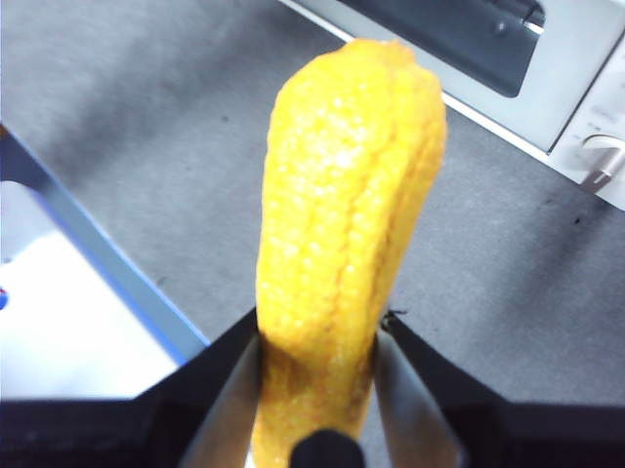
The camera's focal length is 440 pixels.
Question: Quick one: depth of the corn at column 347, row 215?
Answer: From the lens, the corn at column 347, row 215 is about 8.9 cm away.

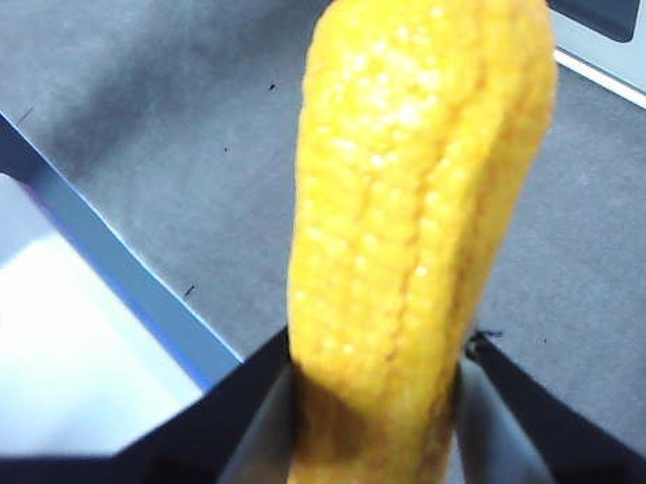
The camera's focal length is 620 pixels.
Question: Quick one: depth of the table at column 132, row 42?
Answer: From the lens, the table at column 132, row 42 is about 52.5 cm away.

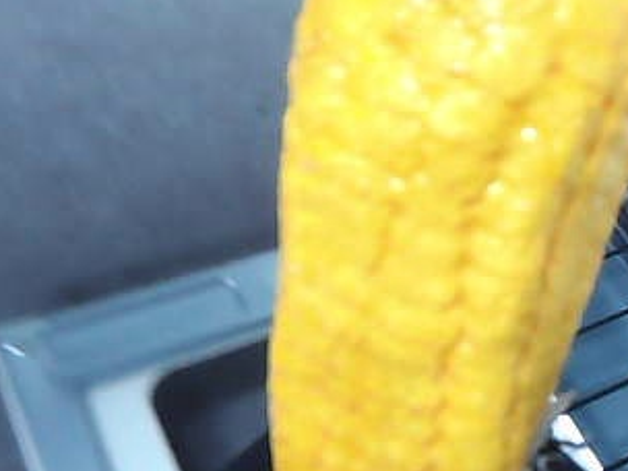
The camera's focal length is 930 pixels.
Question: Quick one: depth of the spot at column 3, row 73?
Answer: From the lens, the spot at column 3, row 73 is about 46.2 cm away.

